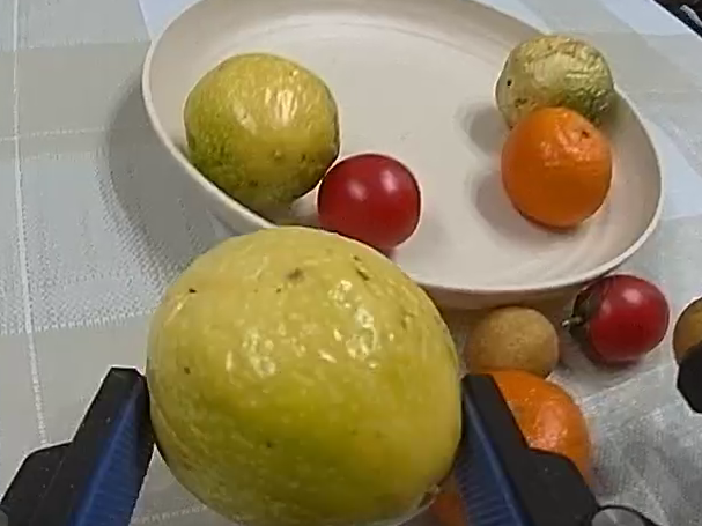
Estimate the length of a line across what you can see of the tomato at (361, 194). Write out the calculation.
True span ≈ 3.1 cm
Edges: (323, 179), (419, 217)
Span in pixels = √((419 - 323)² + (217 - 179)²) = 103 px
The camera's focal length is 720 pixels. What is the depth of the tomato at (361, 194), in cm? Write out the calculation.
Distance from the camera = focal length · true span / span in pixels = 720 · 3.1 / 103 = 21.7 cm
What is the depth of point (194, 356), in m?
0.101
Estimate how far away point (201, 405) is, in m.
0.099
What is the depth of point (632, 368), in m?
0.205
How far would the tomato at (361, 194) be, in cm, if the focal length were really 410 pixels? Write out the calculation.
Distance from the camera = focal length · true span / span in pixels = 410 · 3.1 / 103 = 12.3 cm
